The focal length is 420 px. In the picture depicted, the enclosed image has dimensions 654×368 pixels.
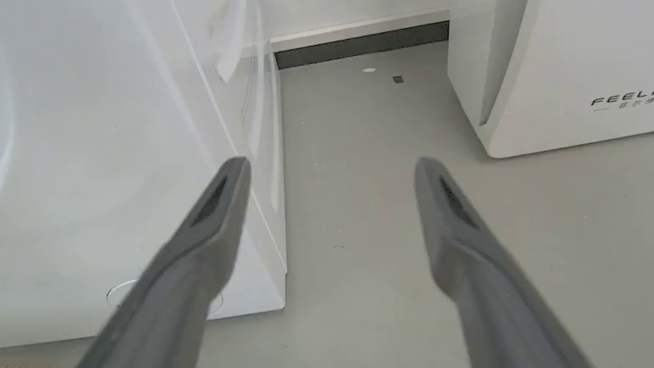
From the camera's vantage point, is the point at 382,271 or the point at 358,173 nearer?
the point at 382,271

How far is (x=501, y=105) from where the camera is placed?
0.52m

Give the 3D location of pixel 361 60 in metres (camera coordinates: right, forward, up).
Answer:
(0.069, 0.827, 0.251)

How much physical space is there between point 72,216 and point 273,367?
0.27 meters

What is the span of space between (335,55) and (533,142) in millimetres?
430

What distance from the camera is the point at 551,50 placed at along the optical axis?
44.1cm

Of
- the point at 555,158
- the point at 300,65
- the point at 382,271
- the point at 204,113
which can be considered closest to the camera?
the point at 204,113

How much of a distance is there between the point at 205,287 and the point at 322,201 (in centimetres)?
53.0

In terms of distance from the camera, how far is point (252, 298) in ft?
1.52

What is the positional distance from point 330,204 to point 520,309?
0.53 meters

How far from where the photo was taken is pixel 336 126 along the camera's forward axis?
28.05 inches

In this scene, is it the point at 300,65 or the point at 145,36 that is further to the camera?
the point at 300,65

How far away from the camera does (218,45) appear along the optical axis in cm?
36.1

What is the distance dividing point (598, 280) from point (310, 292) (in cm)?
33.2

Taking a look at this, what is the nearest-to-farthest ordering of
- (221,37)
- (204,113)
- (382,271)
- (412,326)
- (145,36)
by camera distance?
(145,36) < (204,113) < (221,37) < (412,326) < (382,271)

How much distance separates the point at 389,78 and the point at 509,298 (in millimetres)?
737

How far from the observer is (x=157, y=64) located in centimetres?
22.8

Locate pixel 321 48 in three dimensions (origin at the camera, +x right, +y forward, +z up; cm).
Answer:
(-1.1, 82.6, 27.5)

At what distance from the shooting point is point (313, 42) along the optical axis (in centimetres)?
81.3

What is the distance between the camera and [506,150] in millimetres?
583

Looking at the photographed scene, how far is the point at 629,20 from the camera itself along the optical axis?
415 millimetres

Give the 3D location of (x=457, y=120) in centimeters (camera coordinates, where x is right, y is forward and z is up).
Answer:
(21.1, 67.2, 10.4)

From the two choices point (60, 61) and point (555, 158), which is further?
point (555, 158)
